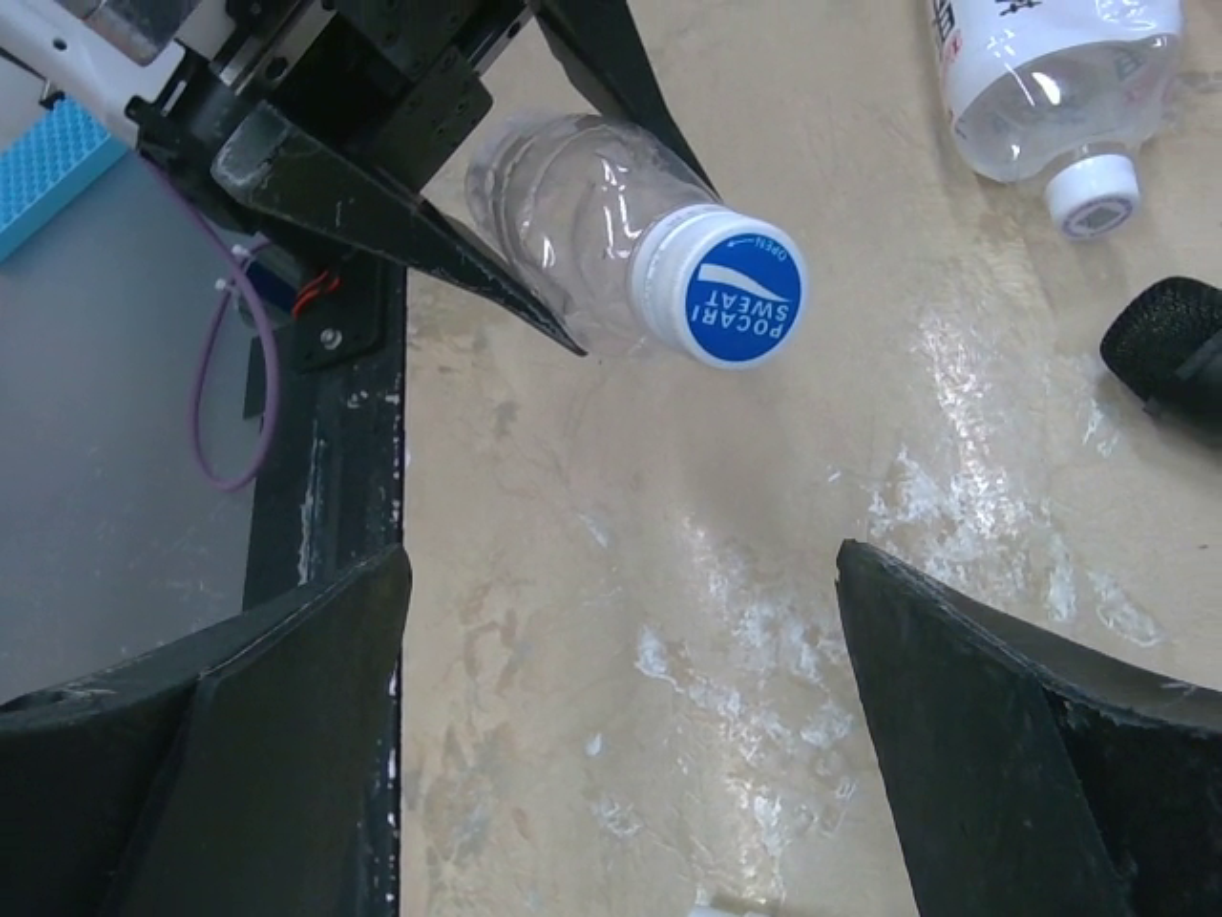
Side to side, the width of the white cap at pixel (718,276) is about 37mm.
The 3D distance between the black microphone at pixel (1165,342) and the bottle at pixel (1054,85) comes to 113mm.
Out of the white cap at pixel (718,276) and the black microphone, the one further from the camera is the black microphone.
